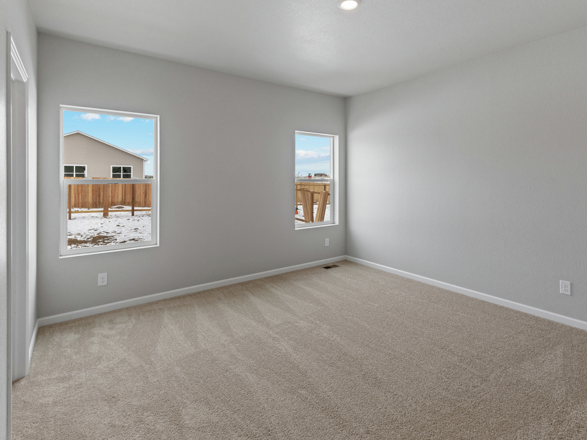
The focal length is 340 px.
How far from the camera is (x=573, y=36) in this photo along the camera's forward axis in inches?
115

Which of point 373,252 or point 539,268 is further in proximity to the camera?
point 373,252

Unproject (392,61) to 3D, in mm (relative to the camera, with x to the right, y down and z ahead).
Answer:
(1075, -1721, 3681)

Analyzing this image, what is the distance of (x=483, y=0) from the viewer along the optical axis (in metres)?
2.47

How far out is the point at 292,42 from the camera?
318 cm

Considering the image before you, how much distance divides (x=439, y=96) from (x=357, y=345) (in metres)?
3.01

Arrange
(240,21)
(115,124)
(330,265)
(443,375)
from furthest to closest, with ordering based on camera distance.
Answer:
(330,265)
(115,124)
(240,21)
(443,375)

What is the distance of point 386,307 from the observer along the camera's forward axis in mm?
3464

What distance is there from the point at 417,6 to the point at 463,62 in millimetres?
1474

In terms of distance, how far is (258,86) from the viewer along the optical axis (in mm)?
4284

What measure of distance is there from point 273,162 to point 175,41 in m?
1.83

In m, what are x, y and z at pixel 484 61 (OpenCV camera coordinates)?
(1.98, -1.64, 3.53)

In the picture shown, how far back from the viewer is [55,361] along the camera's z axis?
2.41 meters

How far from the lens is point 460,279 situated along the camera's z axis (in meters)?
3.90

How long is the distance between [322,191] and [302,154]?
683 mm

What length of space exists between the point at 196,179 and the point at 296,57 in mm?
1713

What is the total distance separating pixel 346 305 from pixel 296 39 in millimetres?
2642

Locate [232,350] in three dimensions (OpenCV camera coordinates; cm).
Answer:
(-47, 101, 260)

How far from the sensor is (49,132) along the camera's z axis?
2962 mm

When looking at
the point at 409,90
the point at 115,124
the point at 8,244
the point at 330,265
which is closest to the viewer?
the point at 8,244

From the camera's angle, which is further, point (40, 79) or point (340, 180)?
point (340, 180)

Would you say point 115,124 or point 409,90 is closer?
point 115,124

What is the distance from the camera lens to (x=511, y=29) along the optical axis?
2906mm
